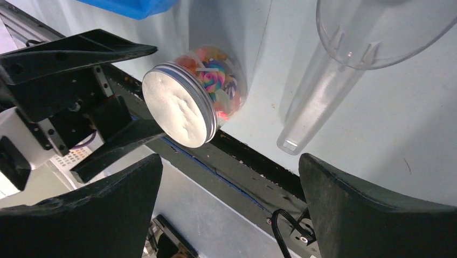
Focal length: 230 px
### Distance between end-effector fingertips and the jar?
71 millimetres

### Quick one: depth of the lid?
197 millimetres

### Could you tell me how far to the left or right the lid is from the fingers?
Left: 45 millimetres

